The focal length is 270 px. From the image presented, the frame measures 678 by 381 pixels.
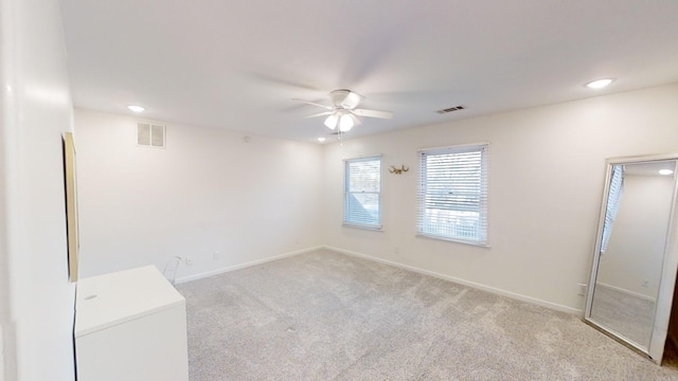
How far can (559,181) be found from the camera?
2951 mm

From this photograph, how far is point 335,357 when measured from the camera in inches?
87.6

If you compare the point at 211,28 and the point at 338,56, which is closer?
the point at 211,28

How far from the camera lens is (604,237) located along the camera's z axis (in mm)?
2664

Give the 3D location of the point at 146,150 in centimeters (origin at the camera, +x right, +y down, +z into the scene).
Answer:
(-251, -52, 354)

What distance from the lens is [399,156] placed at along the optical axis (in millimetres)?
4383

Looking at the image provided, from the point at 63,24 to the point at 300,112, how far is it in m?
2.05

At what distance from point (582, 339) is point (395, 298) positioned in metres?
1.72

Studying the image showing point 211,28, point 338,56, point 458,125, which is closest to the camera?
point 211,28

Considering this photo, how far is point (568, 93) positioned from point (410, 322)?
274 cm

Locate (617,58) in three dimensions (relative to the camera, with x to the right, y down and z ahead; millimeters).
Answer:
(1996, -947, 1941)

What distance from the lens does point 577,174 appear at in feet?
9.34

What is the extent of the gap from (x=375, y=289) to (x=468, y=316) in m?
1.14

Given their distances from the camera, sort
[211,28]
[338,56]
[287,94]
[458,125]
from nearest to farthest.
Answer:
[211,28], [338,56], [287,94], [458,125]

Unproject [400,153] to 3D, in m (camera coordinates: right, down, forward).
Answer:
(1.00, -0.59, 4.37)

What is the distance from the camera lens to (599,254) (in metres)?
2.69

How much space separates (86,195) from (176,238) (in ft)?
3.66

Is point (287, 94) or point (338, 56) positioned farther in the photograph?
point (287, 94)

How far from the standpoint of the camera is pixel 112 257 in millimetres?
3299

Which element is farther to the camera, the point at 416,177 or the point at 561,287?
the point at 416,177

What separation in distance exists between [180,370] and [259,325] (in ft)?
3.63

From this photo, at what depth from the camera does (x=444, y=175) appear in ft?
12.8

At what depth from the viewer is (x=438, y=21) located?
5.04 ft
